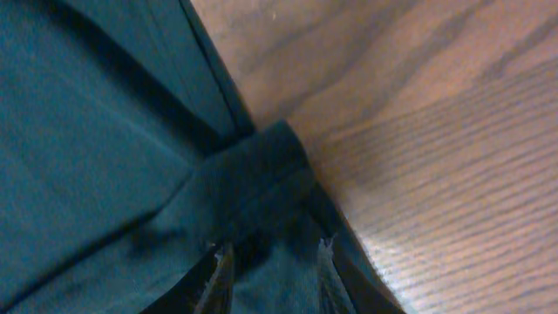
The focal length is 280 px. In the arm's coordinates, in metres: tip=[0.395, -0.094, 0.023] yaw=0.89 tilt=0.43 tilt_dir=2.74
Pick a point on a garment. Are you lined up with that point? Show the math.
Garment: pixel (144, 178)
Where the gripper would land: (284, 234)
Offset right in the image ≈ -0.067 m
Offset up in the image ≈ 0.023 m
Image right, in the arm's axes = (cos(yaw), sin(yaw)) = (cos(0.89), sin(0.89)) = (0.629, 0.777)
Image up, in the arm's axes = (-sin(yaw), cos(yaw)) = (-0.777, 0.629)
Move = offset right × image right + offset up × image up = -0.067 × (0.629, 0.777) + 0.023 × (-0.777, 0.629) = (-0.060, -0.038) m
Target = tip + move = (0.395, -0.094) + (-0.060, -0.038) = (0.335, -0.132) m
Distance to move = √((-0.060)² + (-0.038)²) = 0.071 m
Lined up (within 0.02 m)? 0.071 ≥ 0.02, so no
